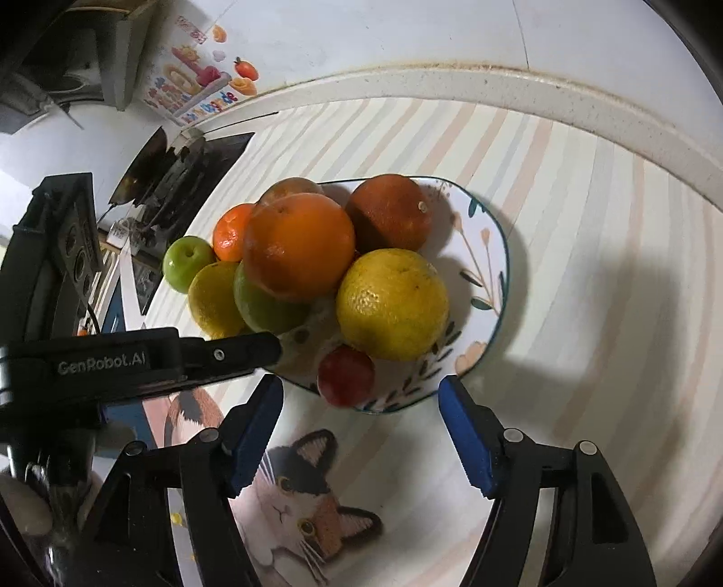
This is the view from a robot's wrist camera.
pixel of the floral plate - (489, 253)
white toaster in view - False
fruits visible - True
